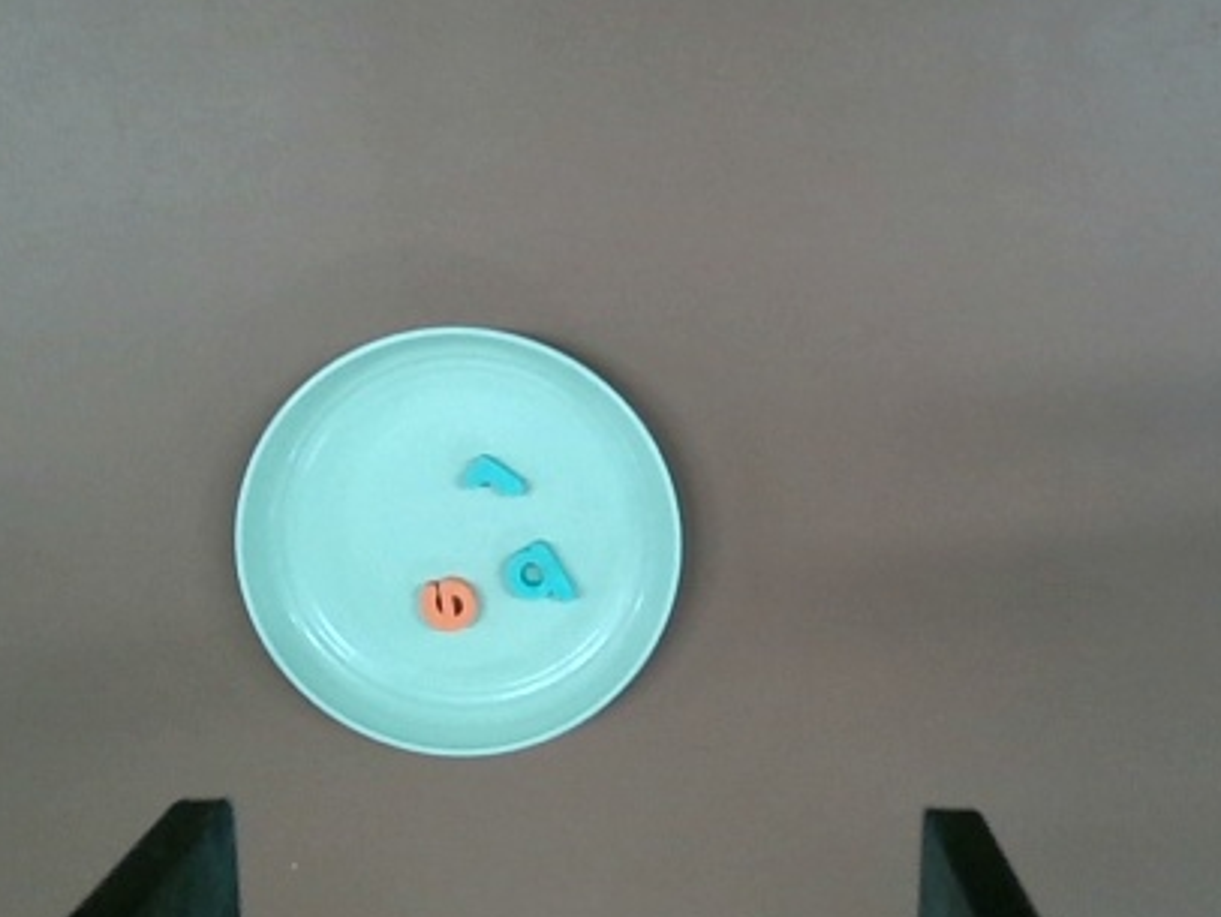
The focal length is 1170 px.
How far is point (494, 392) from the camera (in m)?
0.532
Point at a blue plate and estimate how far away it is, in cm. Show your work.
Position in the image: (380, 494)
Edges: (236, 541), (681, 541)
Apparent span = 681 - 236 = 445 px
True span ≈ 20.0 cm
Distance from the camera = focal length · true span / apparent span = 1170 · 20.0 / 445 = 52.6 cm
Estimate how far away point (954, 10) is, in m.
0.517
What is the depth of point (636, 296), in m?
0.533
